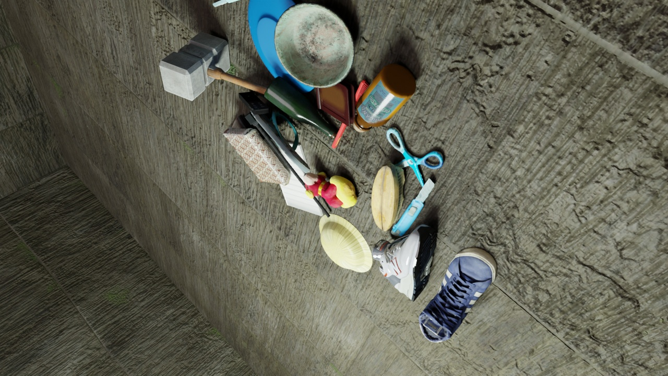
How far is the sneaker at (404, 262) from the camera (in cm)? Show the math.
Opposite edges: (414, 229), (414, 300)
Physical span parallel to the image plane ~ 15.5 cm
Span in pixels = 300 - 229 = 71 px
Focal length ~ 480 px
Depth = focal length * physical span / span in pixels = 480 * 15.5 / 71 = 104.8 cm
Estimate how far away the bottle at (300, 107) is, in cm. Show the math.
Opposite edges: (269, 84), (335, 135)
Physical span parallel to the image plane ~ 17.7 cm
Span in pixels = sqrt((335 - 269)**2 + (135 - 84)**2) = 83 px
Depth = focal length * physical span / span in pixels = 480 * 17.7 / 83 = 102.4 cm
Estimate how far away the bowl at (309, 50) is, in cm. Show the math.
Opposite edges: (314, 3), (314, 87)
Physical span parallel to the image plane ~ 15.4 cm
Span in pixels = 87 - 3 = 84 px
Depth = focal length * physical span / span in pixels = 480 * 15.4 / 84 = 88.0 cm
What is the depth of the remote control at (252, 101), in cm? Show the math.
Opposite edges: (243, 92), (265, 114)
Physical span parallel to the image plane ~ 7.3 cm
Span in pixels = sqrt((265 - 243)**2 + (114 - 92)**2) = 31 px
Depth = focal length * physical span / span in pixels = 480 * 7.3 / 31 = 113.0 cm
